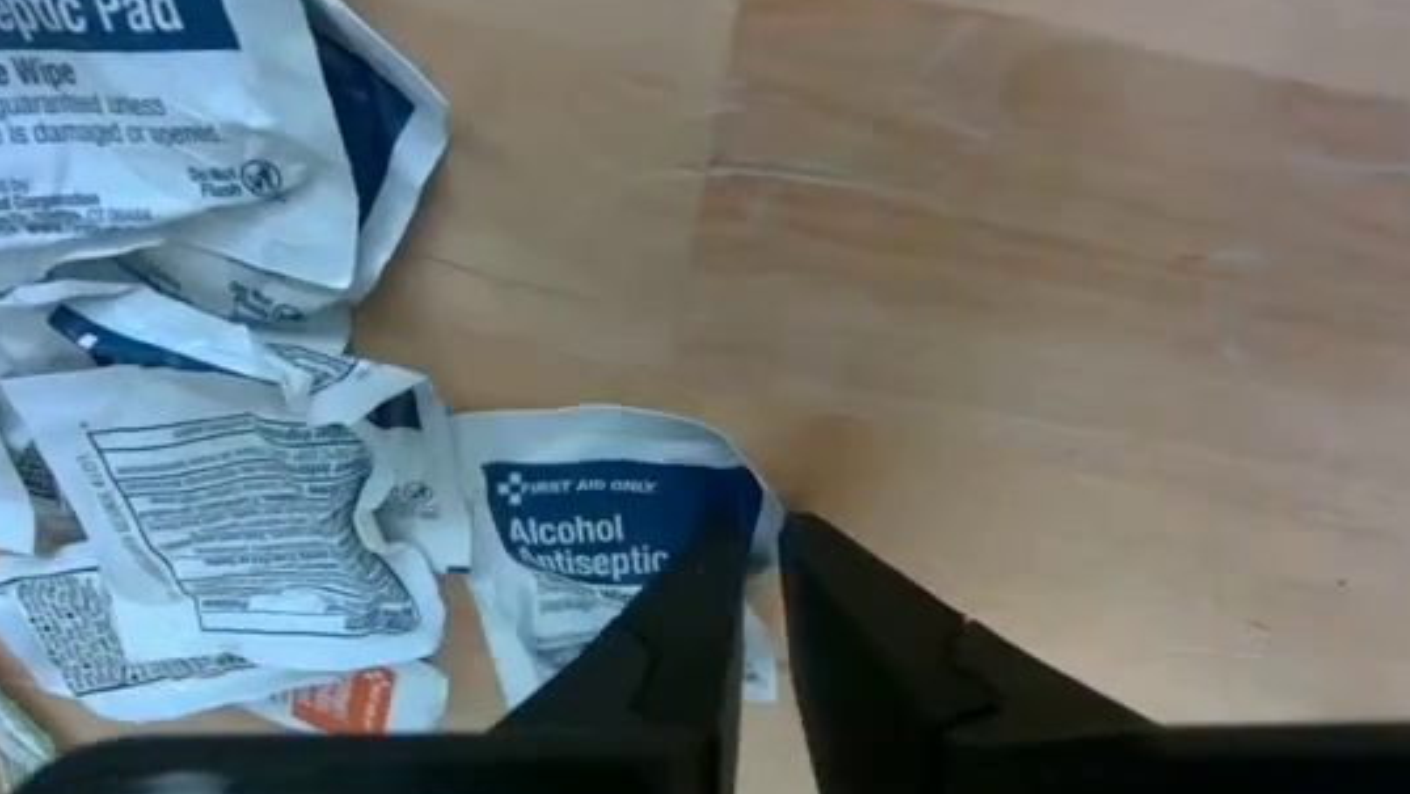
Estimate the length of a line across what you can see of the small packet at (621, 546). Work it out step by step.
Real size ≈ 3.9 cm
Edge pixels: (473, 561), (776, 532)
Size in the image = sqrt((776 - 473)^2 + (561 - 532)^2) = 304 px
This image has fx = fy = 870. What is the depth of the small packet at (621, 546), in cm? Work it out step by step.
Depth = focal length * real size / size in the image = 870 * 3.9 / 304 = 11.2 cm
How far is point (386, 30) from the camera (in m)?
0.078
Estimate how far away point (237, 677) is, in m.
0.125
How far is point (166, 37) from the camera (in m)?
0.075
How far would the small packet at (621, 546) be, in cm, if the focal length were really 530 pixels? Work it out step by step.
Depth = focal length * real size / size in the image = 530 * 3.9 / 304 = 6.8 cm
